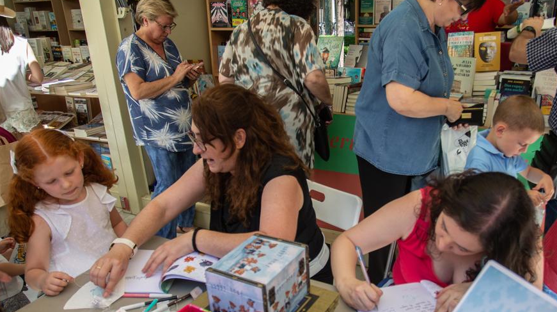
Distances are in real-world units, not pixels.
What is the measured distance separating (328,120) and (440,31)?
37.9 inches

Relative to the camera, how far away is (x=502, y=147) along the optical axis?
5.90 ft

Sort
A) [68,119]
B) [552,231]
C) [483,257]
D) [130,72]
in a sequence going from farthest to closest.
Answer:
1. [68,119]
2. [130,72]
3. [552,231]
4. [483,257]

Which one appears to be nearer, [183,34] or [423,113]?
[423,113]

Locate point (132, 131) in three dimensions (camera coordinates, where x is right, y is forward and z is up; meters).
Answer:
(-1.06, 3.05, 0.18)

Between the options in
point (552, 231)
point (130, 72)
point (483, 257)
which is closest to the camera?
point (483, 257)

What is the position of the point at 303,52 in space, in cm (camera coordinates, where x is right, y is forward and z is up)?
(13, 215, 53)

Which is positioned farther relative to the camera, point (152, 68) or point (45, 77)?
point (45, 77)

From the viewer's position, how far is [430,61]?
1719mm

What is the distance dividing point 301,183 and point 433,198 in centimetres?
48

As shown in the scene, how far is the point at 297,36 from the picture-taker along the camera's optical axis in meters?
2.14

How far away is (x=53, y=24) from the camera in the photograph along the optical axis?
577 centimetres

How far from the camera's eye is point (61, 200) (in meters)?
1.58

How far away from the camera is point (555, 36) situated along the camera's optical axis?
150cm

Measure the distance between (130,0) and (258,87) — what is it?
48.2 inches

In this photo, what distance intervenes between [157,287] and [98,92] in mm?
2224

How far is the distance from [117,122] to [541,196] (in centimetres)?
263

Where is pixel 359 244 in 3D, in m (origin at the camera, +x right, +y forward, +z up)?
(0.25, 1.26, -0.27)

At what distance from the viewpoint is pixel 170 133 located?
8.51 feet

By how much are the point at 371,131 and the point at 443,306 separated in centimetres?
108

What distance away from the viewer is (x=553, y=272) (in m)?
1.39

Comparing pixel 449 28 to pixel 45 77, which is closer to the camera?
pixel 449 28

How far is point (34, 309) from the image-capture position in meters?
1.13
